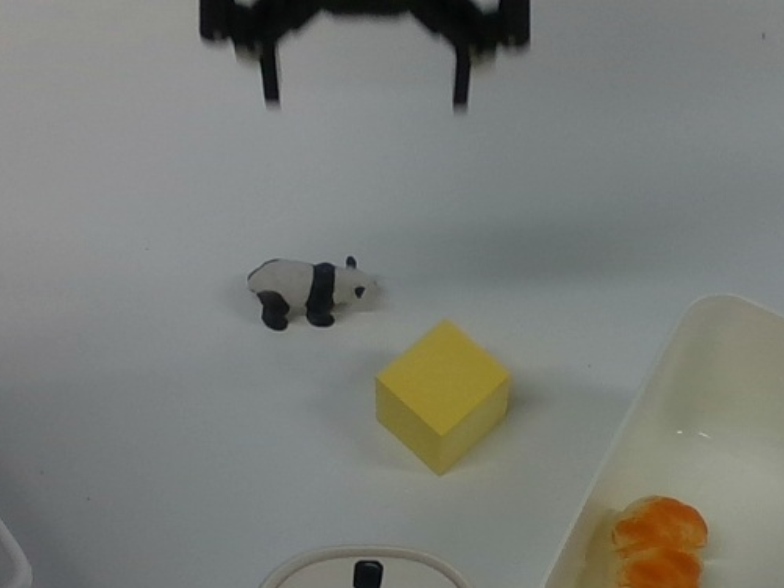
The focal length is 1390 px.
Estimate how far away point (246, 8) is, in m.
0.64
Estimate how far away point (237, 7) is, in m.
0.64
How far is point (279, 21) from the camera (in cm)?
62.4
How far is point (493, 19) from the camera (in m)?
0.65
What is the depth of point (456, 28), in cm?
62.9
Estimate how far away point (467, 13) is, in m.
0.65
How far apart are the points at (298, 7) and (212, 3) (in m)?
0.04
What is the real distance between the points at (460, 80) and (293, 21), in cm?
8.8
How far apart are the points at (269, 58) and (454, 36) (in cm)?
8.8
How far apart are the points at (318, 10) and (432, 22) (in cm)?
5.1
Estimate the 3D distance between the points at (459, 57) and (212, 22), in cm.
11.5
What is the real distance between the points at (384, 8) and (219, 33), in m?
0.08
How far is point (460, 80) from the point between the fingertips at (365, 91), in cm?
5.2
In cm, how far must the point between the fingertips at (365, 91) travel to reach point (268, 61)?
5.6
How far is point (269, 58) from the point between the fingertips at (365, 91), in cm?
5.7
